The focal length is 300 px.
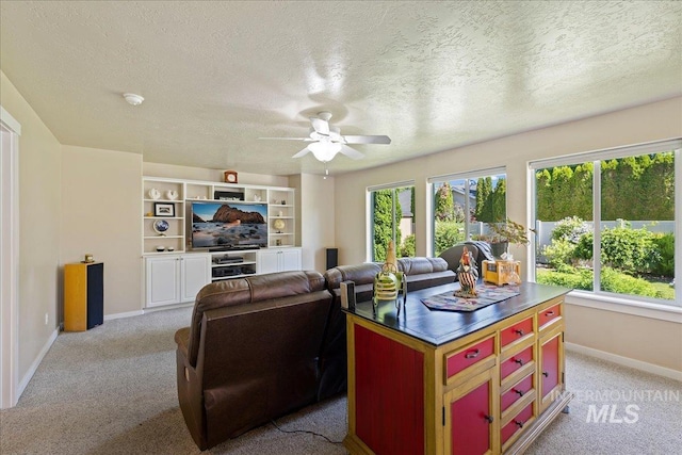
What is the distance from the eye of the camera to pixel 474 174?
4336mm

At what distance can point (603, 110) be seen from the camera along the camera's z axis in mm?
2973

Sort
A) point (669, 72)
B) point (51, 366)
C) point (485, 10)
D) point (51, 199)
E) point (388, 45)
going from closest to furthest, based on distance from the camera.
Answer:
point (485, 10)
point (388, 45)
point (669, 72)
point (51, 366)
point (51, 199)

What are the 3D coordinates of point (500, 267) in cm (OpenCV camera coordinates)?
(131, 33, 248)

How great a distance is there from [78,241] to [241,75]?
382 cm

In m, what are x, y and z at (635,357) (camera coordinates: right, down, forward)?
(2.81, 1.24, 2.88)

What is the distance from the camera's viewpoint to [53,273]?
3758 millimetres

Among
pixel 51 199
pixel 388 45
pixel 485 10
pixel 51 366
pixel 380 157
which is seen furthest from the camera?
pixel 380 157

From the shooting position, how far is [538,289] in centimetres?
231

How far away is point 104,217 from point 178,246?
127cm

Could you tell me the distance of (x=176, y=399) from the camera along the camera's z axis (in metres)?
2.40

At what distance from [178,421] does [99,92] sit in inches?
105

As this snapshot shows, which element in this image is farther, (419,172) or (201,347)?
(419,172)

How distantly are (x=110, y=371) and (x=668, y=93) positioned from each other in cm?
559

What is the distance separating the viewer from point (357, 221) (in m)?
6.48

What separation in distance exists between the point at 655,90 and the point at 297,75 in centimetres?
297

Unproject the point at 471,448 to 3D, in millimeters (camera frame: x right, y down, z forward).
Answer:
(643, 1086, 1486)

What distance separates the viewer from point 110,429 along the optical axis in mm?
2043

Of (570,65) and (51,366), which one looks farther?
(51,366)

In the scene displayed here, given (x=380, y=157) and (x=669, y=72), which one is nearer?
(x=669, y=72)

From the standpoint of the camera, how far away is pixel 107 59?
6.57 feet

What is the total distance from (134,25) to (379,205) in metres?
4.91

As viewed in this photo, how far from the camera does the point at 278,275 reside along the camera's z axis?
2029 millimetres
